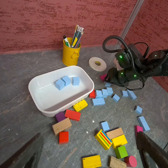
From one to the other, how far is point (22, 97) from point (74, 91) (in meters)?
0.211

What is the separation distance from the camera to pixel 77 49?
0.476m

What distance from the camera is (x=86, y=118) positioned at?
0.397m

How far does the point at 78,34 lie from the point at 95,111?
1.180 ft

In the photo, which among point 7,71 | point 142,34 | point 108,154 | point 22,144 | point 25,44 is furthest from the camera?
point 142,34

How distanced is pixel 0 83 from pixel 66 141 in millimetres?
345

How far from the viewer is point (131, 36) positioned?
0.802m

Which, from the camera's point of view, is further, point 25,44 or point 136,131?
point 25,44

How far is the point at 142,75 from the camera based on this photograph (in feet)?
1.007

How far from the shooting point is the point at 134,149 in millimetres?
364

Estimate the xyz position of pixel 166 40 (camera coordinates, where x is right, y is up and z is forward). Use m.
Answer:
(0.558, 0.271, 0.596)

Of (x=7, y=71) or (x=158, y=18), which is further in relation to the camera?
(x=158, y=18)

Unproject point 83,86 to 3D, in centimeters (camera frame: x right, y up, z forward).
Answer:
(-0.2, -1.4, 48.6)

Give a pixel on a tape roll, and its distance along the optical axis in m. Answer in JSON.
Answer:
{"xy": [97, 63], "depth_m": 0.628}

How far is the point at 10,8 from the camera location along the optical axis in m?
0.402

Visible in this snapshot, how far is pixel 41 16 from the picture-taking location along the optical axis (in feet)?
1.535

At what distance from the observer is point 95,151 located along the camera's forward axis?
332 mm

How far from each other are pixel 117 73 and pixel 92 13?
405 mm
